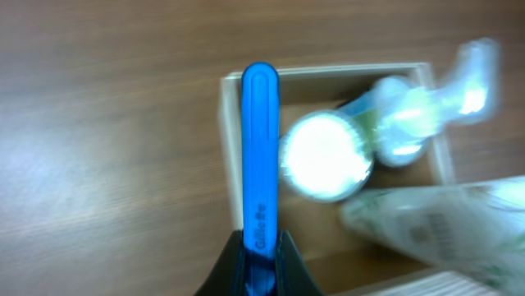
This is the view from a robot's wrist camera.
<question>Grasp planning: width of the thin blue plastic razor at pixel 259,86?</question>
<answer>~1.1 centimeters</answer>
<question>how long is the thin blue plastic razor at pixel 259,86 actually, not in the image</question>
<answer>~5.8 centimeters</answer>
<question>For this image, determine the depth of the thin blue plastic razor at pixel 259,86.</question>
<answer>~7.6 centimeters</answer>
